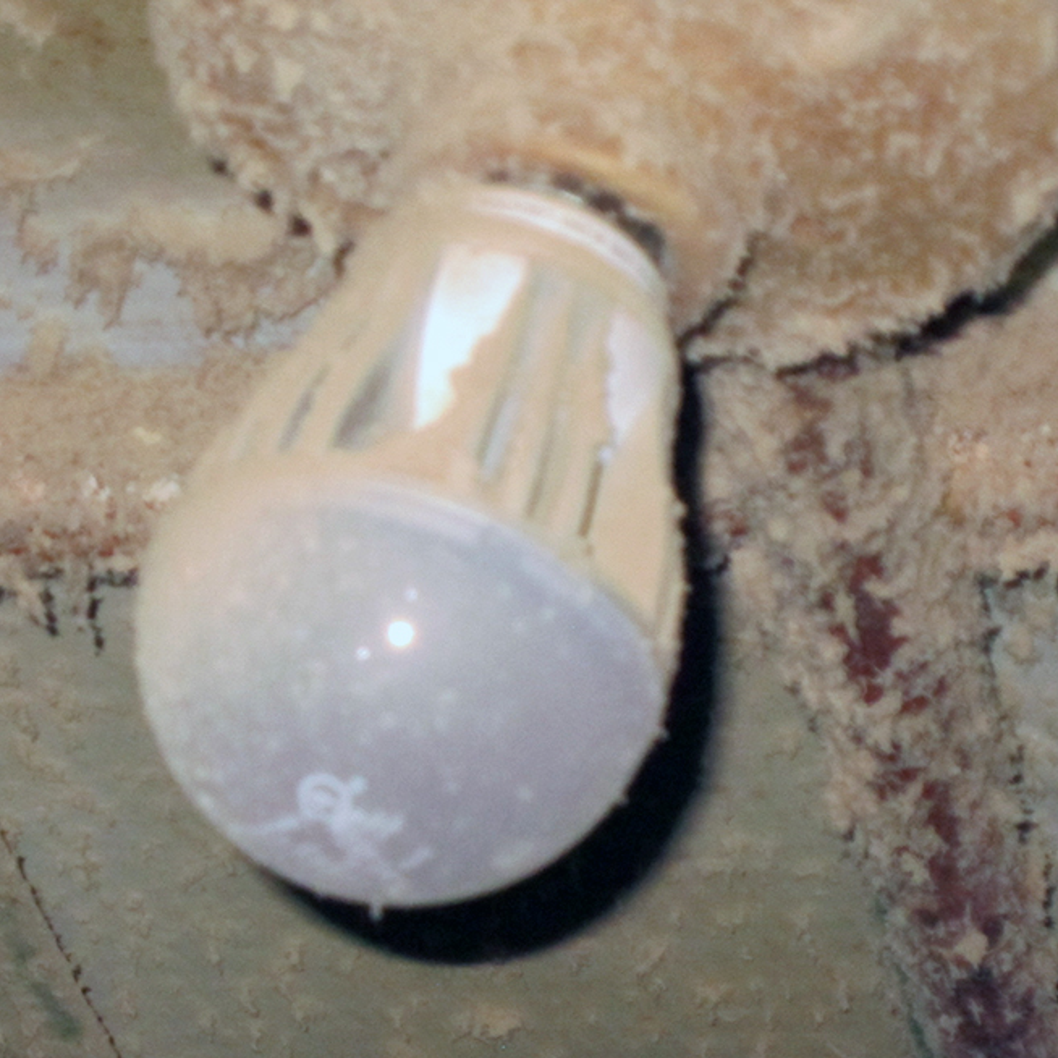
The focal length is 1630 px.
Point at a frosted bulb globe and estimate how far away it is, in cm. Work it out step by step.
Position in the image: (432, 563)
Opposite edges: (321, 893), (558, 199)
Size in pixels = √((558 − 321)² + (893 − 199)²) = 733 px
Actual size ≈ 8.0 cm
Depth = focal length × actual size ÷ size in pixels = 1630 × 8.0 ÷ 733 = 17.8 cm
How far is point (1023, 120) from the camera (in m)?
0.19
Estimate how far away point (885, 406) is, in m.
0.23
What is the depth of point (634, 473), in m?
0.18
